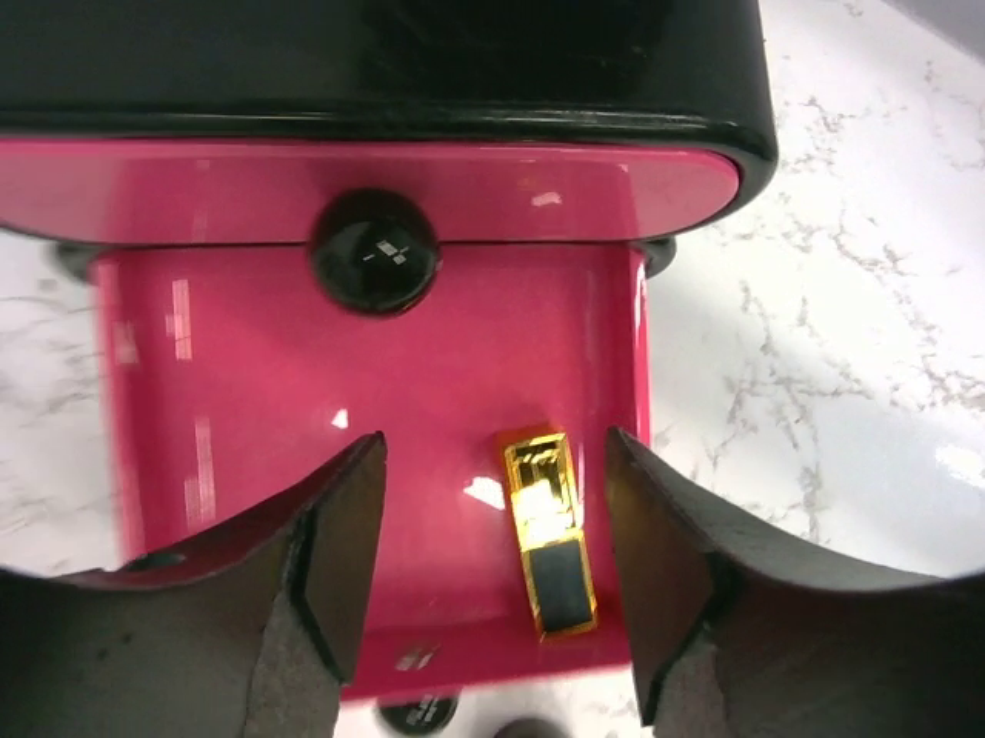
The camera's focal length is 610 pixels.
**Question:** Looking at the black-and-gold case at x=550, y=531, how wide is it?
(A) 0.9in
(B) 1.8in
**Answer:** (A) 0.9in

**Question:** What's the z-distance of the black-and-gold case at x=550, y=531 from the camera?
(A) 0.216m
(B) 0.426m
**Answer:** (A) 0.216m

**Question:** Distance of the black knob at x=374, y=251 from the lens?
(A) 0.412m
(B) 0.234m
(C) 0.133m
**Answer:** (C) 0.133m

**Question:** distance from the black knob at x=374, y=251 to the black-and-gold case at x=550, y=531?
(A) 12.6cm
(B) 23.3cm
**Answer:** (A) 12.6cm

